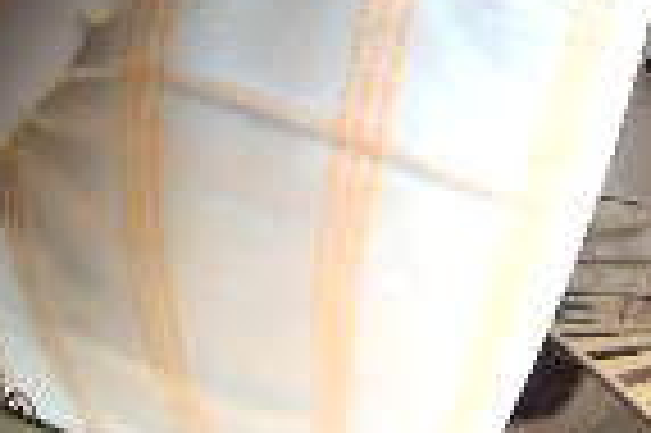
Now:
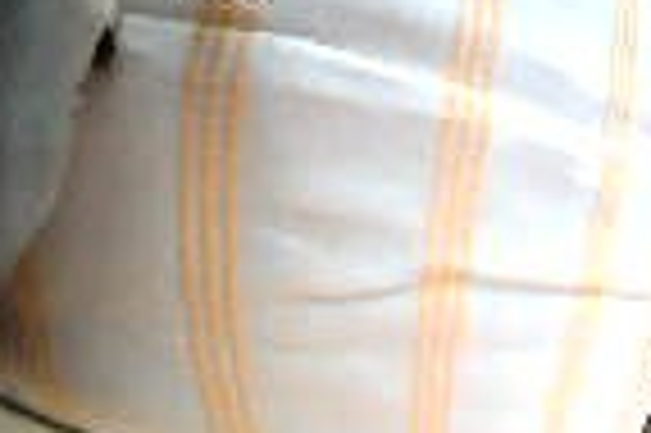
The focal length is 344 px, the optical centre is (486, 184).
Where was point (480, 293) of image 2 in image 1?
[176, 98]
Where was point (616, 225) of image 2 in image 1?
[411, 56]
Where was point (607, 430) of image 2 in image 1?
[444, 387]
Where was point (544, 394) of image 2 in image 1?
[295, 285]
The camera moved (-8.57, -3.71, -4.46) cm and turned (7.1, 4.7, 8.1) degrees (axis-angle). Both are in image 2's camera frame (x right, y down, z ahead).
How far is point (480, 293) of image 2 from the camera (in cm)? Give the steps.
Match in image 1: (176, 98)
Lens distortion: too large to triangulate
Estimated depth ≈ 10.7 cm
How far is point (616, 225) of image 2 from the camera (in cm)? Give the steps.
Match in image 1: (411, 56)
Lens distortion: too large to triangulate
Estimated depth ≈ 13.6 cm
